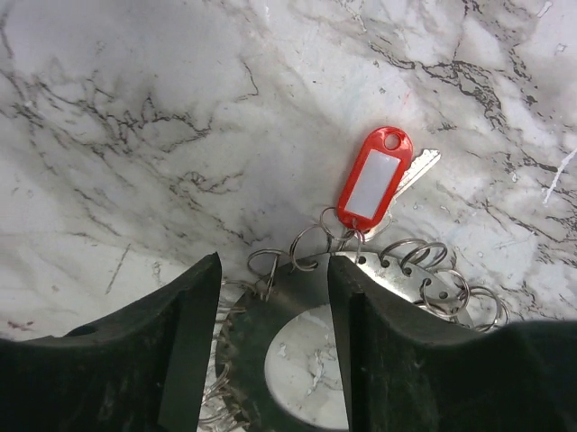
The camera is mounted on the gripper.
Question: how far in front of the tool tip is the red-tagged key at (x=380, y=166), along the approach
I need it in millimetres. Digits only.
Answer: 36

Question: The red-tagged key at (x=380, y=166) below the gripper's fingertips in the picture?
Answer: no

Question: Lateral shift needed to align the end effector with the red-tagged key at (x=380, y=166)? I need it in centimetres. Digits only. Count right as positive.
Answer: 4.7

